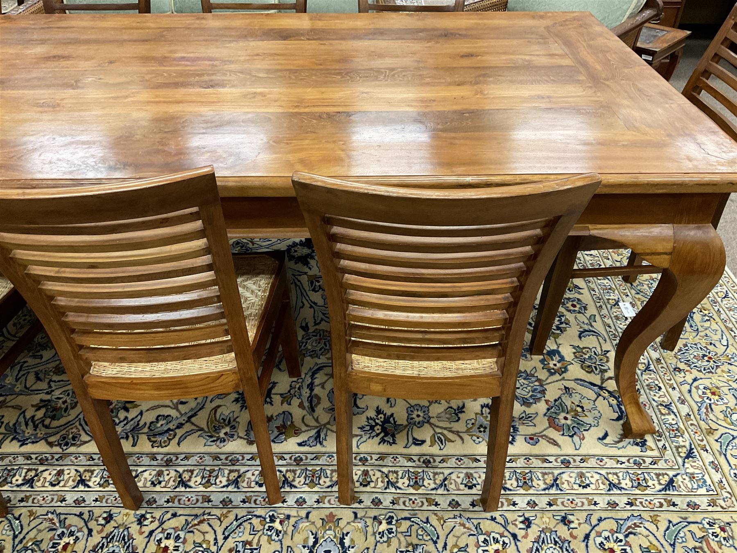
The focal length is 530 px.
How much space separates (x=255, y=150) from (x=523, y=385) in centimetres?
103

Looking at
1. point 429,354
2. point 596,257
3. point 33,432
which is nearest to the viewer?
point 429,354

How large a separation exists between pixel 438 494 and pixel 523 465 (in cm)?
24

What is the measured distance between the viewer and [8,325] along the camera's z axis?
5.92 feet

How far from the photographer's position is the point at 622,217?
107cm

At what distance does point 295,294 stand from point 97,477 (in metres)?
0.84

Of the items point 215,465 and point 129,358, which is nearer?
point 129,358

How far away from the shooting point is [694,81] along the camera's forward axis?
175 cm

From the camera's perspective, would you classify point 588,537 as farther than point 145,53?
No

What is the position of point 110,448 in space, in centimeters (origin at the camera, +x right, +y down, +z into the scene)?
(-56, 38, 116)

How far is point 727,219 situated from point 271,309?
2.08 meters

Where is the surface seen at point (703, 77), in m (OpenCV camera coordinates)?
(1.09, -0.65, 1.73)

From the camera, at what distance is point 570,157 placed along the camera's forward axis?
105 centimetres

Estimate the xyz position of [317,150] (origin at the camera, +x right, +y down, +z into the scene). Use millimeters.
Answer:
(-105, -257, 1087)

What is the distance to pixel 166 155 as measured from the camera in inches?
42.3

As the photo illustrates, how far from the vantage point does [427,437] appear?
1445mm

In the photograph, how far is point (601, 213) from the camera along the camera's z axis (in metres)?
1.07

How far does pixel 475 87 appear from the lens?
1.34 metres

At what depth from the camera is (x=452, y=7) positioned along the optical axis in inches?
80.0

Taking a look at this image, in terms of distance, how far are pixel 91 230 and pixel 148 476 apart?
2.75 feet

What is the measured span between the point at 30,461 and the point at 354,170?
3.80 feet

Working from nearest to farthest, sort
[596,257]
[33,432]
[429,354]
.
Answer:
[429,354] → [33,432] → [596,257]

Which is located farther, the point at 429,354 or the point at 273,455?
the point at 273,455
